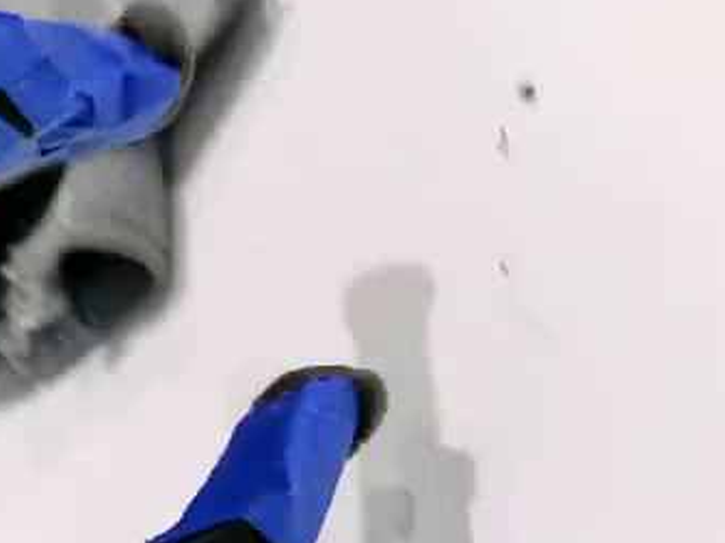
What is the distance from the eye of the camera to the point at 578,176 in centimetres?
14.7

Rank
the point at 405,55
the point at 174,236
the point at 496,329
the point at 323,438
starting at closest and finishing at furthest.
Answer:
the point at 323,438
the point at 496,329
the point at 405,55
the point at 174,236

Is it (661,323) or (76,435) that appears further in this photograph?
(76,435)

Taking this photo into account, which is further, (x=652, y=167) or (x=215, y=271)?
(x=215, y=271)

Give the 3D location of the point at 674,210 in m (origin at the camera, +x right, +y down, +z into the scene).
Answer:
(0.043, -0.008, 0.134)

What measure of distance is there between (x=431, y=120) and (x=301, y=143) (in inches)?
1.34

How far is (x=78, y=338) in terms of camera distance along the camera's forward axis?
0.750 ft

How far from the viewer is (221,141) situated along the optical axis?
0.22 m

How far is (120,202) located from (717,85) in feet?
0.41

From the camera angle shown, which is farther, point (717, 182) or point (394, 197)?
point (394, 197)

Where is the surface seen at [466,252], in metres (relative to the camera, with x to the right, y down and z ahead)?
(0.017, -0.003, 0.158)

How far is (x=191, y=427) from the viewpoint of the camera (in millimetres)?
195

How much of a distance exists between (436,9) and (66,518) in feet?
0.43

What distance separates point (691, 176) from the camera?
13.3cm

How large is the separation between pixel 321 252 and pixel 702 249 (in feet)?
0.25

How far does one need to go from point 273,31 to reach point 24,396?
0.352 feet

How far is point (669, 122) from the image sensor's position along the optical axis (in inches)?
5.44

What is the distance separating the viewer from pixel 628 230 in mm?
138

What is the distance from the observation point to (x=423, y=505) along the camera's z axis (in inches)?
5.89

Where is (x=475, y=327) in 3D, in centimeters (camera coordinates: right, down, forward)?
(1.8, 0.9, 15.2)

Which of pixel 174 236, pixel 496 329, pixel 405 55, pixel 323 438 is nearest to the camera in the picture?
pixel 323 438

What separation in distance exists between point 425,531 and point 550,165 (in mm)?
60

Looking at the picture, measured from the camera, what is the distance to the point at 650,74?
0.14 metres
